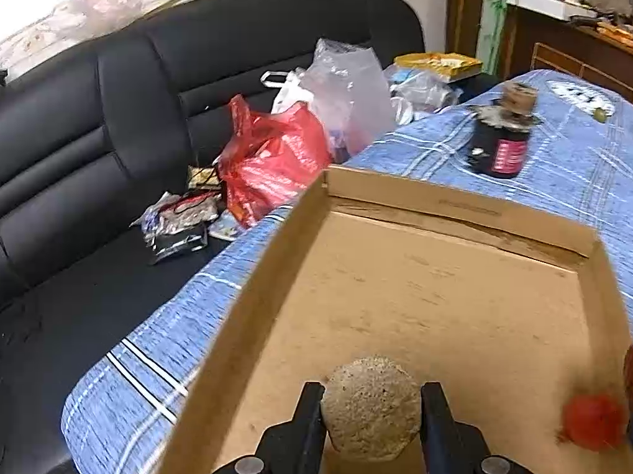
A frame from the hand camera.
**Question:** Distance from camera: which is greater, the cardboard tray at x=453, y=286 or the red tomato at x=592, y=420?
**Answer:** That's the cardboard tray.

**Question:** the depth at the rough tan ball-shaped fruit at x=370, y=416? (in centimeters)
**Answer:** It's 10.2 cm away.

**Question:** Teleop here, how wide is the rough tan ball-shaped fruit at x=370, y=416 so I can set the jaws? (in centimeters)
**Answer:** 2.8 cm

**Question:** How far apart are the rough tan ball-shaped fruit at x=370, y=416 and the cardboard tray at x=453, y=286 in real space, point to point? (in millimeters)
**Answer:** 149 mm

